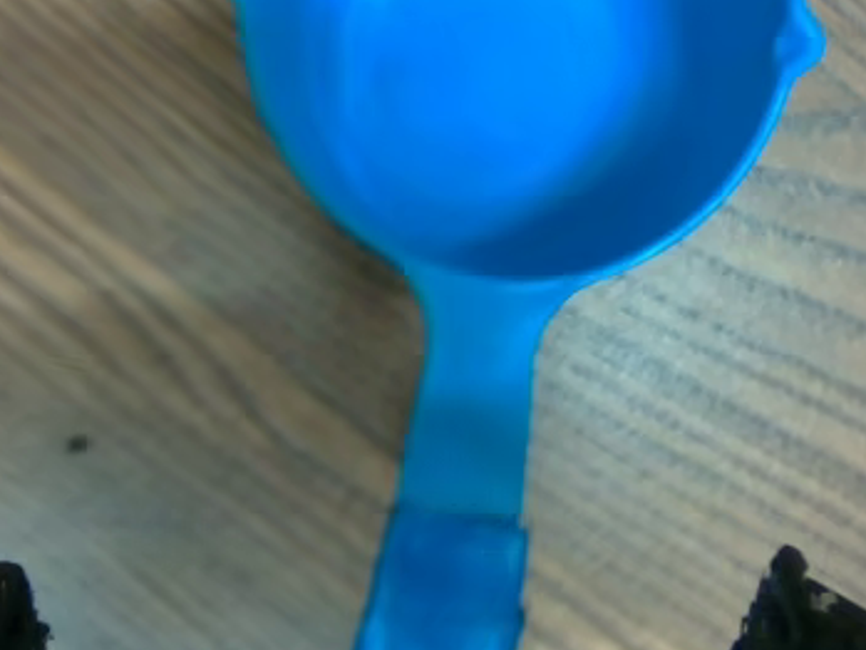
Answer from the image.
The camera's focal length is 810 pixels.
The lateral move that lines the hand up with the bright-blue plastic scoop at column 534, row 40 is 1 inch right.
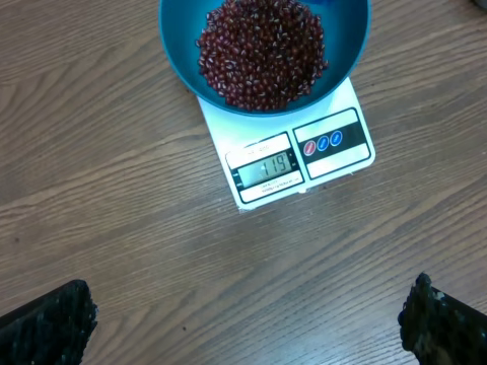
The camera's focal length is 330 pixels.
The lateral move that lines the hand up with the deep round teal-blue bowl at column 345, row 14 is 3 inches right.
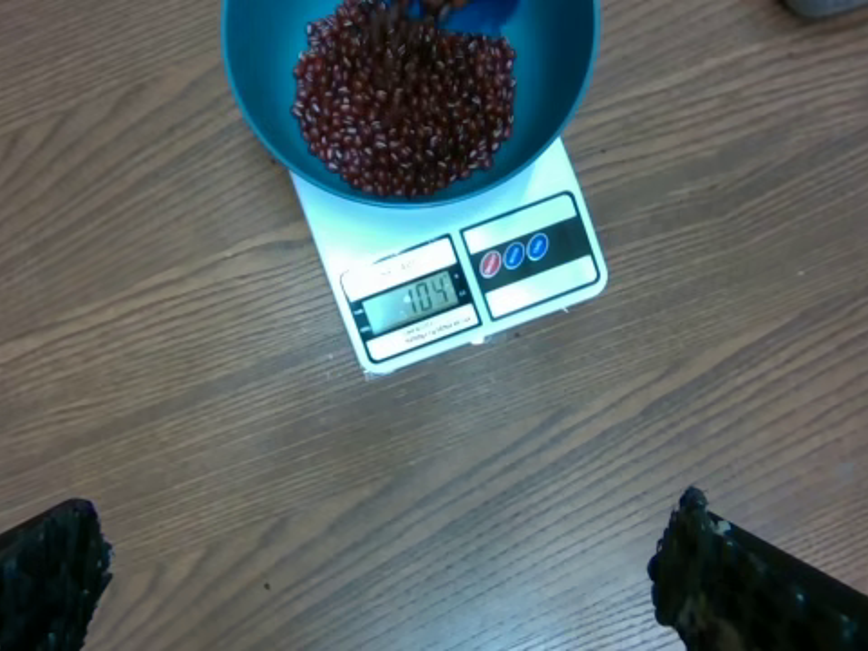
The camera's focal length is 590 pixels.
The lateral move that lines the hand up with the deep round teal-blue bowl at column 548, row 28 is 3 inches right.
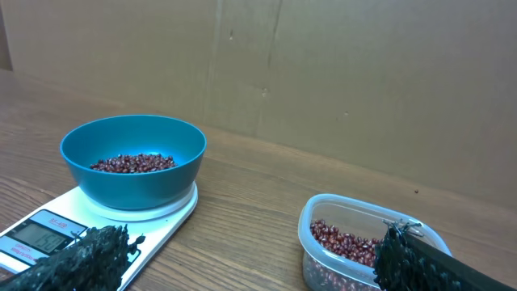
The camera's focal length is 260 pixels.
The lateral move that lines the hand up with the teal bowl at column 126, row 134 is 8 inches left.
